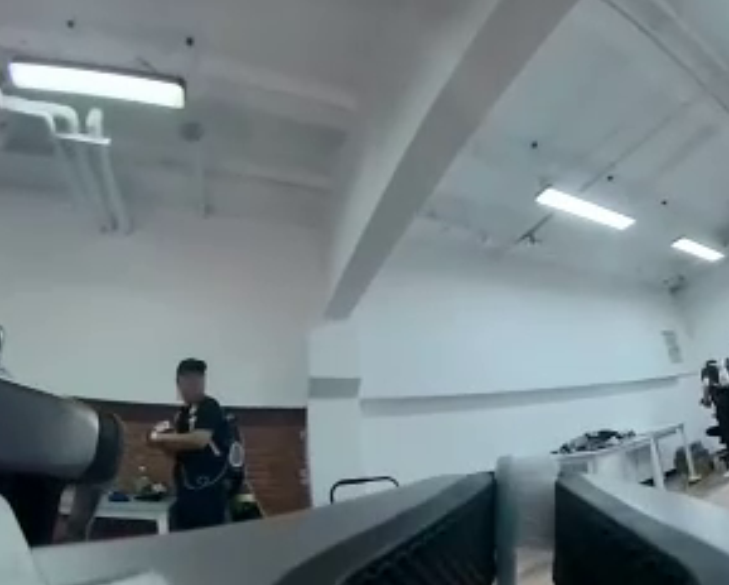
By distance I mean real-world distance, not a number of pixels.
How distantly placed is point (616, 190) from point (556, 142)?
948 mm

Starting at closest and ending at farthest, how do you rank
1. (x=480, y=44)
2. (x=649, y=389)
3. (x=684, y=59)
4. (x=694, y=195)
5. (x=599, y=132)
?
(x=480, y=44)
(x=684, y=59)
(x=599, y=132)
(x=694, y=195)
(x=649, y=389)

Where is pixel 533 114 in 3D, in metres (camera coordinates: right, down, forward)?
(1.082, -1.271, 2.323)

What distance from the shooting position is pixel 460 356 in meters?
3.00

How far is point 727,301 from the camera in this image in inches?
117.98

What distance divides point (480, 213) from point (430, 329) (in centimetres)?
110.1

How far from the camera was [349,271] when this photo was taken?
87.31 inches

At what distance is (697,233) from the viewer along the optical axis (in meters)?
3.07

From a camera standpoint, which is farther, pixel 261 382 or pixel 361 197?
pixel 261 382

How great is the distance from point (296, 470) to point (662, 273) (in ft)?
14.38

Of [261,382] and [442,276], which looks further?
[442,276]

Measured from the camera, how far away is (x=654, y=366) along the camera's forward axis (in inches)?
127.29

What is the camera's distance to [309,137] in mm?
2625

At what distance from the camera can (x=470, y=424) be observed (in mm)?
2842

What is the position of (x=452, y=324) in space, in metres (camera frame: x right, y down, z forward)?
(0.702, 0.261, 3.088)

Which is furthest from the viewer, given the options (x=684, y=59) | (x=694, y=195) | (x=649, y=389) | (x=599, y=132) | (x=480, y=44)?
(x=649, y=389)

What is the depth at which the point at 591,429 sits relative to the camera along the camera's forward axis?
292.5 cm

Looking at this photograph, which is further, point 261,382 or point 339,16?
point 261,382

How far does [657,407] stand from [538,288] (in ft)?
6.33

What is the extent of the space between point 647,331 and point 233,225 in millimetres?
4181

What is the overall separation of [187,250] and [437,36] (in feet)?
7.87

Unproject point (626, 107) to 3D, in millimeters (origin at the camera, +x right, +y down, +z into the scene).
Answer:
(1748, -1392, 2095)

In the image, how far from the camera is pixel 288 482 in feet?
8.65
